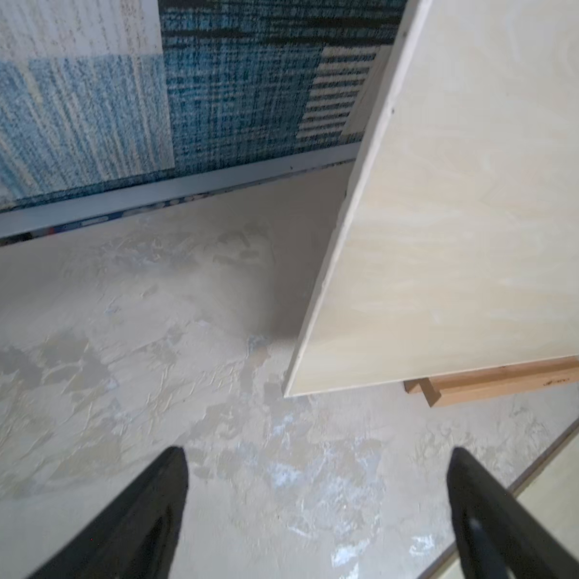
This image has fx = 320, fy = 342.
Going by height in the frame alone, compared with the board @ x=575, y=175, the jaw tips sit lower.
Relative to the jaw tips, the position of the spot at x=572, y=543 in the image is lower.
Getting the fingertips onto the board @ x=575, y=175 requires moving 11.5 cm right, 6.2 cm up and 8.8 cm forward.
